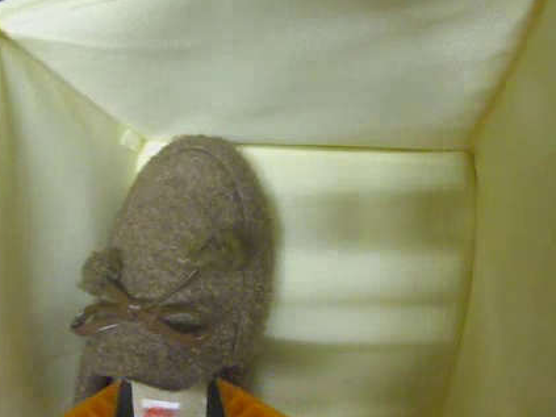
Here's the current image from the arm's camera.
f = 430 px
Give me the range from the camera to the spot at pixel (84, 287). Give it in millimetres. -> 179
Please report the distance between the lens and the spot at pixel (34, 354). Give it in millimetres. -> 152
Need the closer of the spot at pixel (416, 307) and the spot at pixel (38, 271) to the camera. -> spot at pixel (38, 271)
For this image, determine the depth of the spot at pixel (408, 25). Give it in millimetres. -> 125
